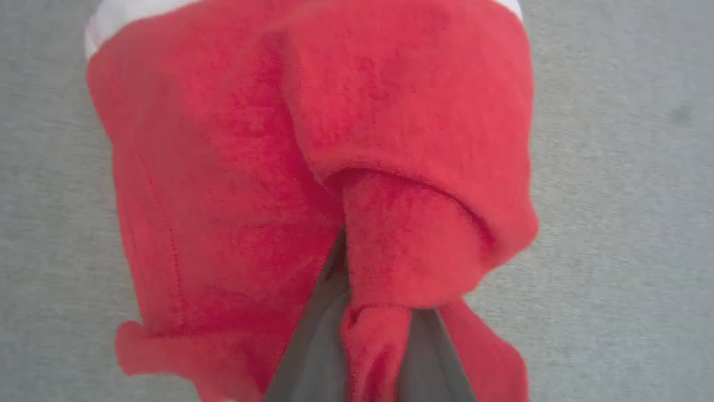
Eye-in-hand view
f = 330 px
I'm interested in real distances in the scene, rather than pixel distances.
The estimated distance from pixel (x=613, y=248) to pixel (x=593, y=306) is 3.4 centimetres.
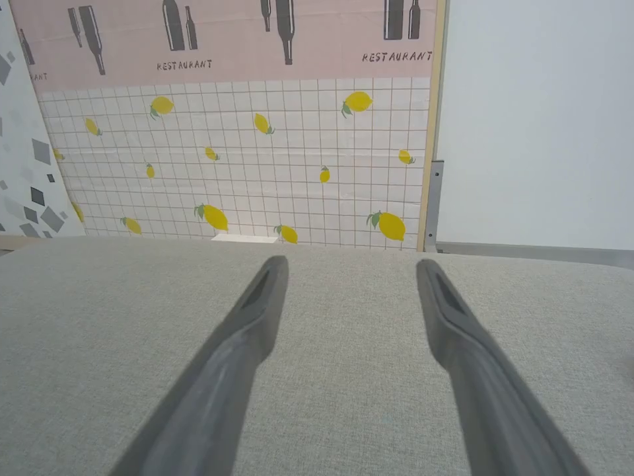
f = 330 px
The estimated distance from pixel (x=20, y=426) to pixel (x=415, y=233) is 90.9 centimetres.
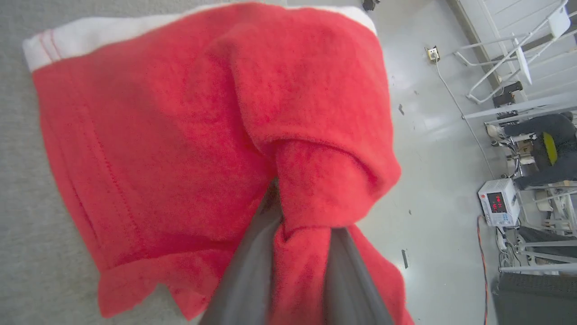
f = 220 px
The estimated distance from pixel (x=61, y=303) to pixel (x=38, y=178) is 5.8 centimetres.
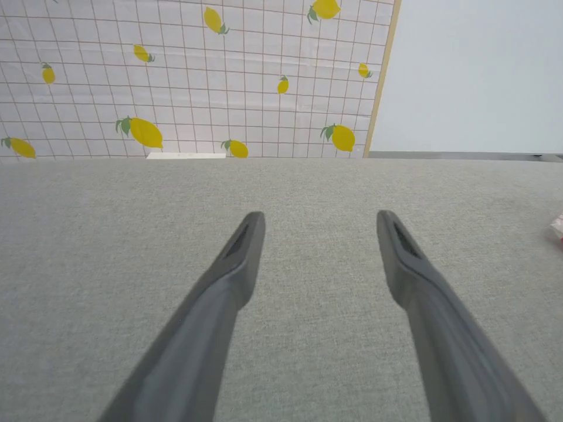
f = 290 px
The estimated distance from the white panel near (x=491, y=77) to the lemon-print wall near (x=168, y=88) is 112.9 centimetres.
